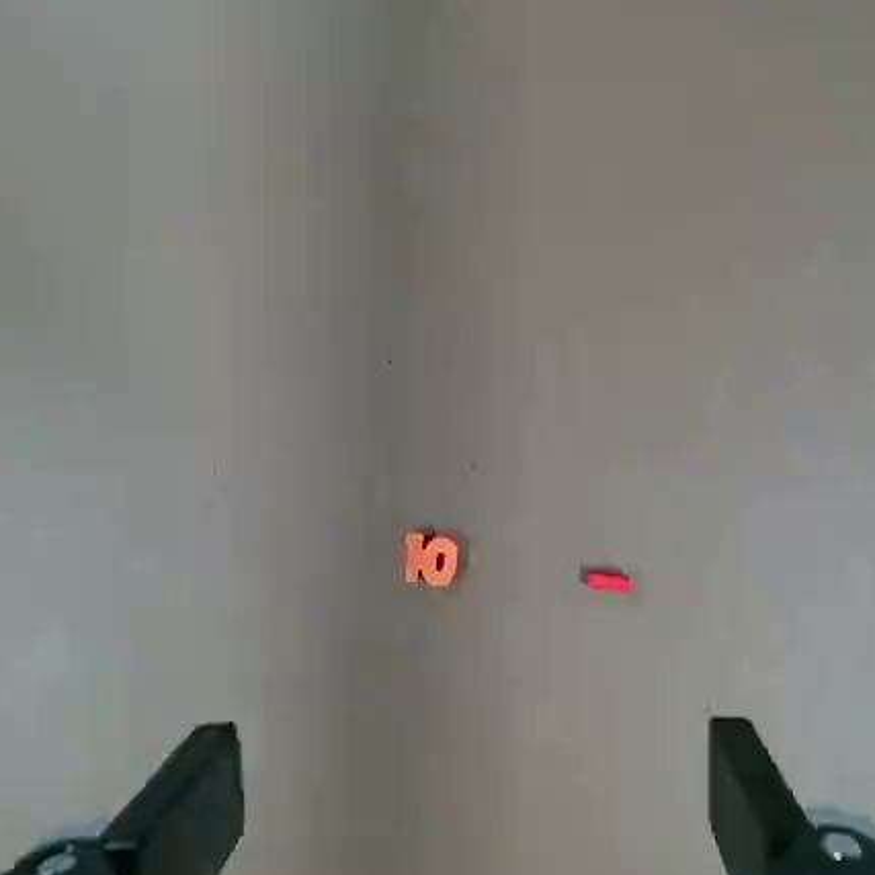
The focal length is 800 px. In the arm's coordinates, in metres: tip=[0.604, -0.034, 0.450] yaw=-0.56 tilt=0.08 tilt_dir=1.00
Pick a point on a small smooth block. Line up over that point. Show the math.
Small smooth block: at (429, 554)
Where the gripper would land: (516, 495)
Gap right in the image ≈ -0.066 m
Gap up in the image ≈ -0.044 m
Image right, in the arm's axes = (cos(yaw), sin(yaw)) = (cos(-0.56), sin(-0.56)) = (0.847, -0.531)
Image up, in the arm's axes = (-sin(yaw), cos(yaw)) = (0.531, 0.847)
Move = gap right × image right + gap up × image up = -0.066 × (0.847, -0.531) + (-0.044) × (0.531, 0.847) = (-0.079, -0.002) m
Goal = tip + move = (0.604, -0.034) + (-0.079, -0.002) = (0.525, -0.036) m
Length of the move = √((-0.079)² + (-0.002)²) = 0.079 m
Lined up before the move (within 0.02 m)? 0.079 ≥ 0.02, so no
